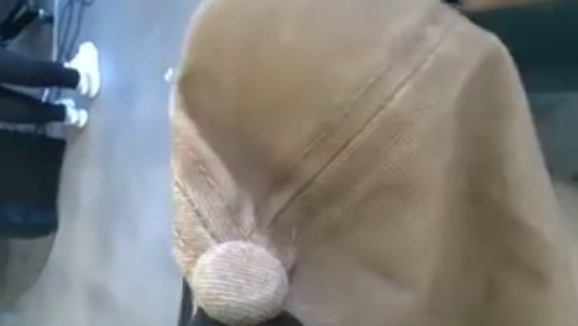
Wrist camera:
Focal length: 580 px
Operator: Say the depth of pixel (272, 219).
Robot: About 0.110 meters
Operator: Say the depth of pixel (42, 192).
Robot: About 2.682 meters
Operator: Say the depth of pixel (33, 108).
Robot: About 2.413 meters
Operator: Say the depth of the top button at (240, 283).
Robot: About 0.095 meters
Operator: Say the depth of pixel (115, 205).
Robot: About 2.362 meters
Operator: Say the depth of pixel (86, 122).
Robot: About 2.639 meters
